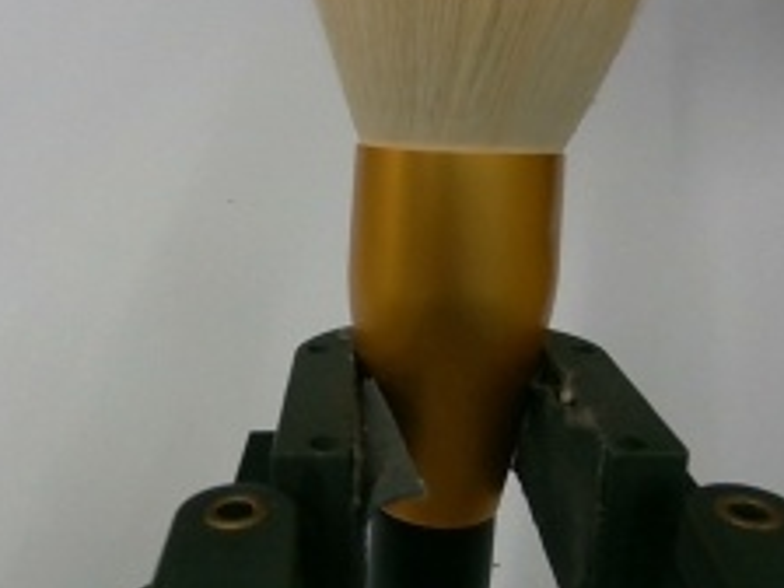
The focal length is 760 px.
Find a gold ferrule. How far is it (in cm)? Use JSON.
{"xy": [456, 211], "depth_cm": 8.0}
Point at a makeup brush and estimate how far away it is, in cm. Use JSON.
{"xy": [477, 8], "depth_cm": 7.3}
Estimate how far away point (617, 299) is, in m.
0.245
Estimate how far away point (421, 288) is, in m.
0.082
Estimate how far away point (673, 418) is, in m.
0.221
